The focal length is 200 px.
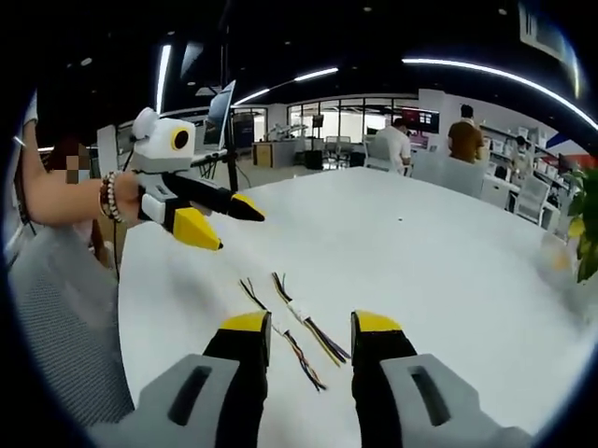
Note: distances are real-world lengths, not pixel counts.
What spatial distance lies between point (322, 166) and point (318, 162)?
0.490 feet

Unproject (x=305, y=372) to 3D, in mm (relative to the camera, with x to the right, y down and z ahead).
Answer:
(-1, 138, 150)

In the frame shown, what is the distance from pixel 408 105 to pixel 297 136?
133.23 inches

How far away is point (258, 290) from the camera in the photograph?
25.2 cm

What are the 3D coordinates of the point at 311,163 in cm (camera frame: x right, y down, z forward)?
(13.1, -158.9, 477.6)

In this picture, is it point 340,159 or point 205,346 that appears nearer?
point 205,346

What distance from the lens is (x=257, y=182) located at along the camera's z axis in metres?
3.758

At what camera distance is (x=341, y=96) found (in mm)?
5075

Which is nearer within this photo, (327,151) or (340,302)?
(340,302)

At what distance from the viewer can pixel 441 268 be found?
28.1cm

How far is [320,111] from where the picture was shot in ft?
17.902

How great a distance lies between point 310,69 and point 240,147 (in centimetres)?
298.7

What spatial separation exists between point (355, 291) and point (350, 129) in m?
6.088

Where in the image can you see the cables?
[304, 322]

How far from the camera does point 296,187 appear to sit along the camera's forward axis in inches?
27.75

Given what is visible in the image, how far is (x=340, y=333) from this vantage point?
19.3 cm

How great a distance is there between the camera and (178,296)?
0.227 metres

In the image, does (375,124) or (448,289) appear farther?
(375,124)

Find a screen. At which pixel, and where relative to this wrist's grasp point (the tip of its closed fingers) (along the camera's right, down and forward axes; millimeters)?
(224, 107), offset (-282, -451, 399)
